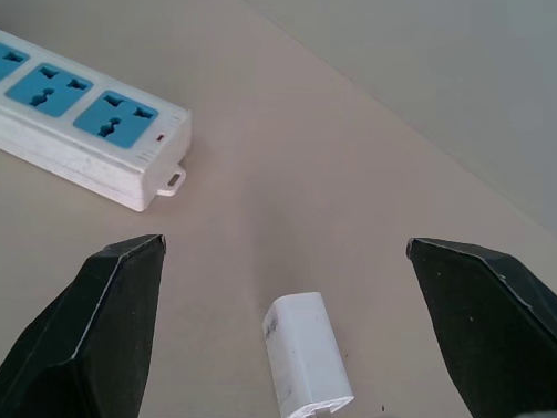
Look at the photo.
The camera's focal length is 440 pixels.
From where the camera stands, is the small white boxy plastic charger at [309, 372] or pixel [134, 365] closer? pixel [134, 365]
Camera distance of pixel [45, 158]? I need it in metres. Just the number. 0.222
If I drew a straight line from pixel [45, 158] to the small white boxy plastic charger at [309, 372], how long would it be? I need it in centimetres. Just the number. 16.9
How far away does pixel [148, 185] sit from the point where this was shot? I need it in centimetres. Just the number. 22.3
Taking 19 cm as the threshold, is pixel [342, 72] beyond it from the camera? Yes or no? Yes.
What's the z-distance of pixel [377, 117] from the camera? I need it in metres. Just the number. 0.330
